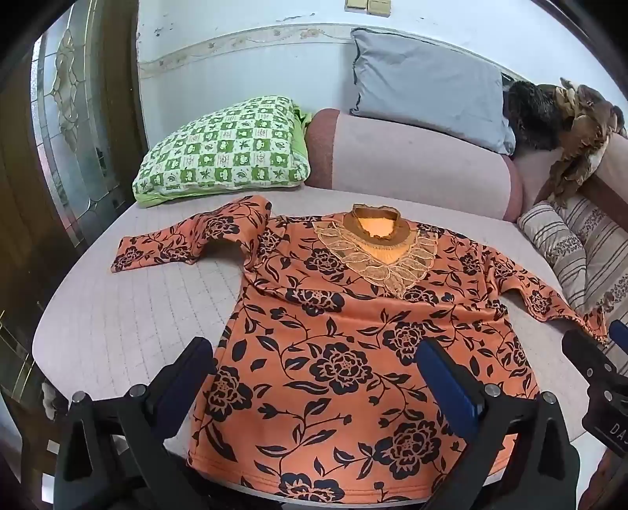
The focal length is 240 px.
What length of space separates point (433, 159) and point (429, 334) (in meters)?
0.570

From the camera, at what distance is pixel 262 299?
353 mm

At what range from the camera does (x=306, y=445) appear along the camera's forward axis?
20.4cm

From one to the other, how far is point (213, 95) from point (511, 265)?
124.4 cm

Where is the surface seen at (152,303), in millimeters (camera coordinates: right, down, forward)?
(-267, 58, 332)

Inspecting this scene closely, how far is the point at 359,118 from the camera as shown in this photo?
0.671 m

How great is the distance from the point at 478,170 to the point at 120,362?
1017mm

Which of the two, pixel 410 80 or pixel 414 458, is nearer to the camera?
pixel 414 458

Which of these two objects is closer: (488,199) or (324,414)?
(324,414)

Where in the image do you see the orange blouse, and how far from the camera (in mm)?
(353, 334), 316 mm

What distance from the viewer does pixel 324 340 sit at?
0.305 m

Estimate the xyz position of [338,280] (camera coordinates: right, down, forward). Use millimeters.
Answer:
(41, 20, 391)

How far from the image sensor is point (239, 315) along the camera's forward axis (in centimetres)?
32.2

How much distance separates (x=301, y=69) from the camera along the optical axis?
27.56 inches

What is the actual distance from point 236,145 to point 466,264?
615 mm

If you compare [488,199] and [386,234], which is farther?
[488,199]

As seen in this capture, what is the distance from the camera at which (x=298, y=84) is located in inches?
29.30

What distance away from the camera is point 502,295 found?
1.251 feet
